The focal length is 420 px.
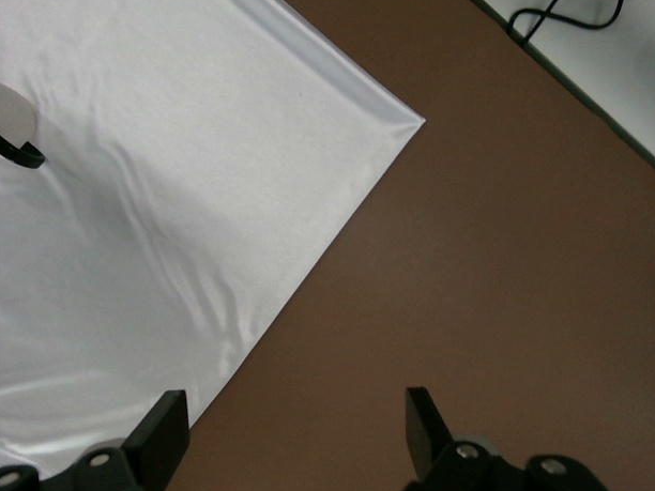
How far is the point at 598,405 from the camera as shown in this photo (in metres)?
0.620

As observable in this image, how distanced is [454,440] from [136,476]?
0.289 ft

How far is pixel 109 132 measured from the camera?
509 millimetres

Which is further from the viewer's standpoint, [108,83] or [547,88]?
[547,88]

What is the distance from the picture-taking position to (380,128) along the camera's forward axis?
0.550m

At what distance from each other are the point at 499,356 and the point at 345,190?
326 mm

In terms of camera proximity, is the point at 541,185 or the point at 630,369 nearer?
the point at 541,185

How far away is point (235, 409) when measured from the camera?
0.554 metres

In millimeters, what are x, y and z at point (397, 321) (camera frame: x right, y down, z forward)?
(97, 105, 573)

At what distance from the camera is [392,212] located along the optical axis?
0.561 m

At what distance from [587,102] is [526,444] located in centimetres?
50.5

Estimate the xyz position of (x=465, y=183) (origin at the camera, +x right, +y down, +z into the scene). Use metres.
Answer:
(0.189, -0.085, 0.571)

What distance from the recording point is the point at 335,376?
567mm

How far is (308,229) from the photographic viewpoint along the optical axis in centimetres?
54.8

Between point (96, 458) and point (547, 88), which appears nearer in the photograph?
point (96, 458)

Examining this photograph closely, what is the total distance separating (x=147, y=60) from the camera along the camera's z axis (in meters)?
0.508

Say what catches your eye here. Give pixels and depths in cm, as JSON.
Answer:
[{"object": "mug", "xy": [6, 118], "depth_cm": 44.3}]

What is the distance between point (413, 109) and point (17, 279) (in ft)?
1.808
